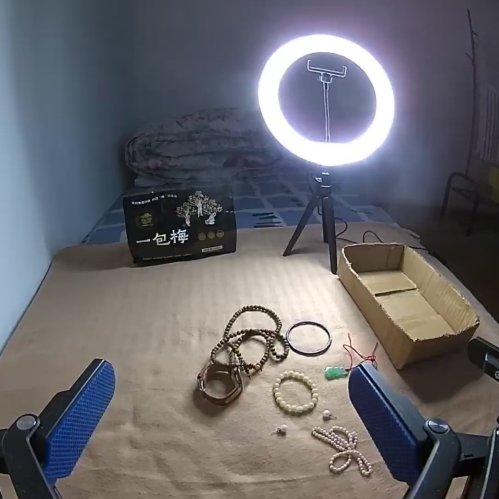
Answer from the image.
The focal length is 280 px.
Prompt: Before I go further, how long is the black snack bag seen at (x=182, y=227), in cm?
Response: 23.7 centimeters

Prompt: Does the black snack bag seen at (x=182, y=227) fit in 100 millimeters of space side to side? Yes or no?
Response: no

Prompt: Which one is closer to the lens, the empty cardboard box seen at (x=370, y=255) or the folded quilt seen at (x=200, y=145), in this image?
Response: the empty cardboard box

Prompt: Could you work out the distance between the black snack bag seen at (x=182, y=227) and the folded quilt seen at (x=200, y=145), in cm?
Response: 73.1 centimeters

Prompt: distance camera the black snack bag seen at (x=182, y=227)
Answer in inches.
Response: 23.0 inches

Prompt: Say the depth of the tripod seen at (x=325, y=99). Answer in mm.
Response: 408 millimeters

